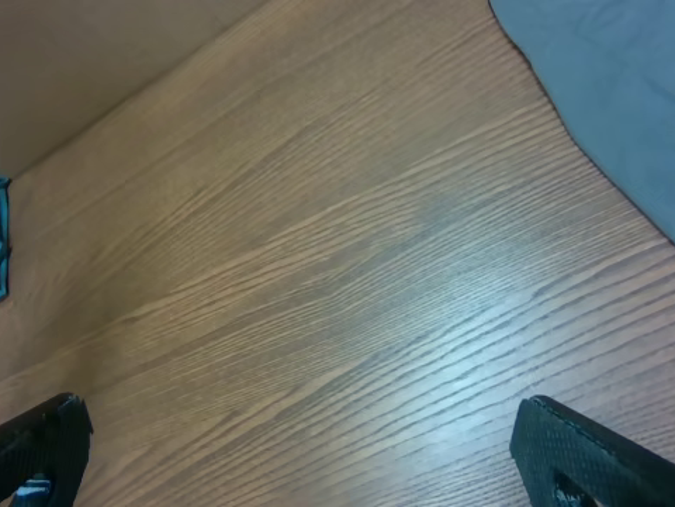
Would you say point (200, 262) or point (606, 473) is farther from the camera? Tell me briefly. Checking point (200, 262) against point (606, 473), the farther from the camera turns out to be point (200, 262).
How far back from the lens is point (234, 71)? Tell me briefly. From the viewpoint of this photo, point (234, 71) is 635 mm away.
Quick one: point (144, 113) nearer the lens than point (423, 111)? (yes/no) No.
Could you estimate how far point (380, 96) is from the camera? Tell me briefly. The distance from the camera to point (380, 96) is 515 mm.
What's the as-the-crow-flies distance from point (380, 96) to point (144, 113)? Tell me briefly. A string stretched from point (380, 96) to point (144, 113) would measure 392 mm.
distance from camera to point (484, 317)? Tell me briefly. Point (484, 317) has a depth from the camera of 391 mm.
